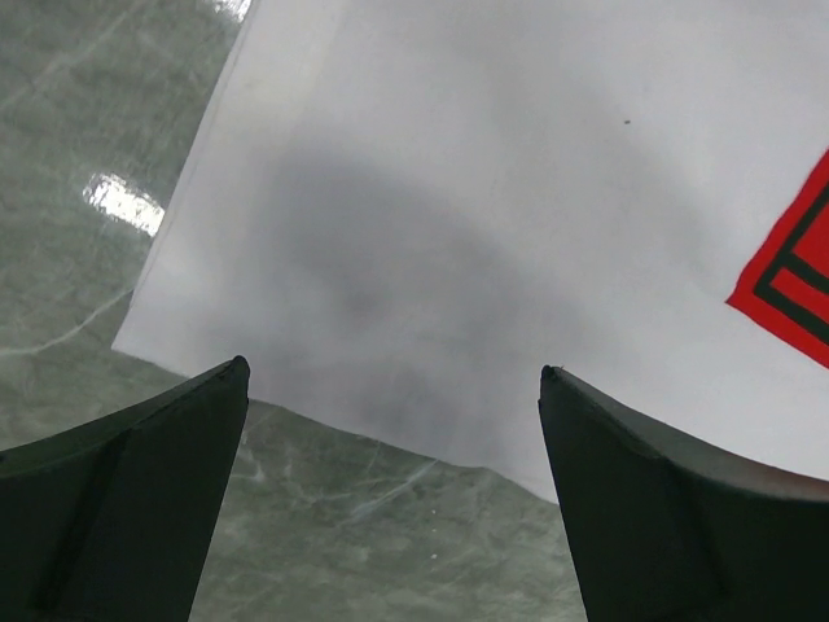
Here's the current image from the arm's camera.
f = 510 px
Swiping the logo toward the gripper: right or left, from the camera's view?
left

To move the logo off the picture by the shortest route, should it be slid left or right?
right

